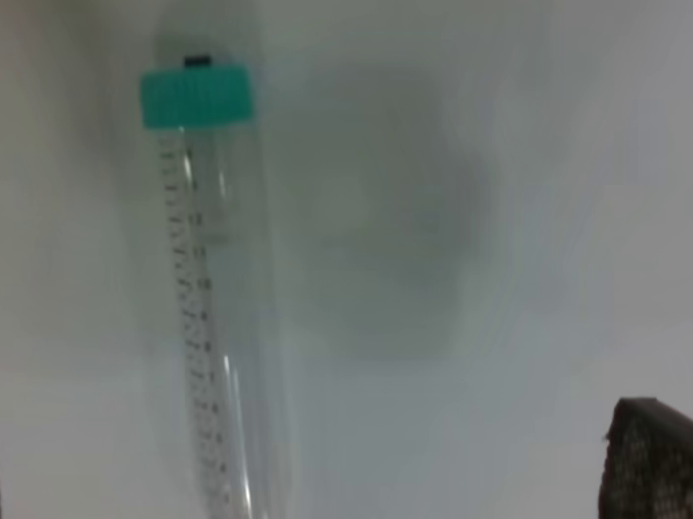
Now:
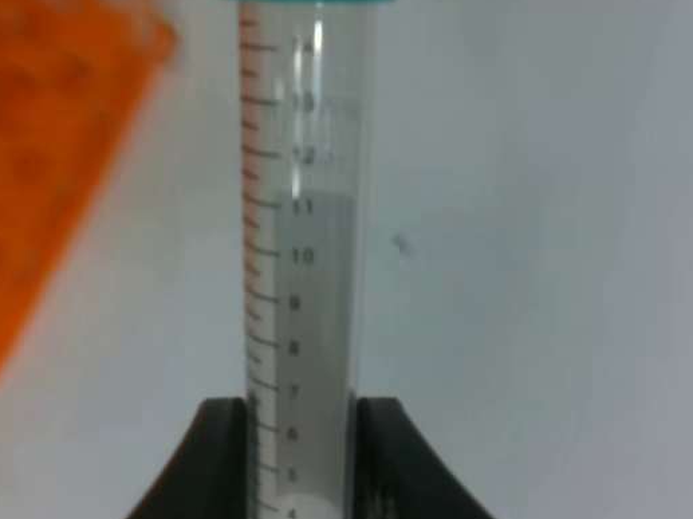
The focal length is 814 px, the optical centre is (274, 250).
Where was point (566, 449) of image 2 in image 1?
[572, 346]
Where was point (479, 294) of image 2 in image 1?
[351, 128]
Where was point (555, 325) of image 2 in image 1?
[503, 138]
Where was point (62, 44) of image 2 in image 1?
out of view
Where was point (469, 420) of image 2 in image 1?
[395, 350]
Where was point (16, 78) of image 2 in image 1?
out of view
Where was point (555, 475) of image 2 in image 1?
[563, 393]
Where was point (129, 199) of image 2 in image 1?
out of view
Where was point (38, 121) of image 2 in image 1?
out of view
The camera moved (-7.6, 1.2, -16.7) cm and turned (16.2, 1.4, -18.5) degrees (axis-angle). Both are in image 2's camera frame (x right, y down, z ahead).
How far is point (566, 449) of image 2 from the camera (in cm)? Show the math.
Same point in image 1: (572, 346)
Lens distortion: small
Without the rotation = (572, 346) rotated by (-16.2, -1.4, 18.5) degrees = (488, 687)
Parallax in y = 687 - 449 = 238 px
Pixels from centre = 687 - 250 = 437 px
Depth = (focal length * move down - pixels from centre * move ahead) / parallax = (814 * 1.2 - 437 * (-16.7)) / 238 = (976.8 - (-7297.9)) / 238 = 8274.7 / 238 = 34.8 cm
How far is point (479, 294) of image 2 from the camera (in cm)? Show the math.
Same point in image 1: (351, 128)
Lens distortion: small
Without the rotation = (351, 128) rotated by (-16.2, -1.4, 18.5) degrees = (329, 383)
Parallax in x = 329 - 479 = -150 px
Pixels from centre = 329 - 274 = 55 px
Depth = (focal length * move right - pixels from centre * move ahead) / parallax = (814 * (-7.6) - 55 * (-16.7)) / (-150) = (-6186.4 - (-918.5)) / (-150) = -5267.9 / (-150) = 35.1 cm
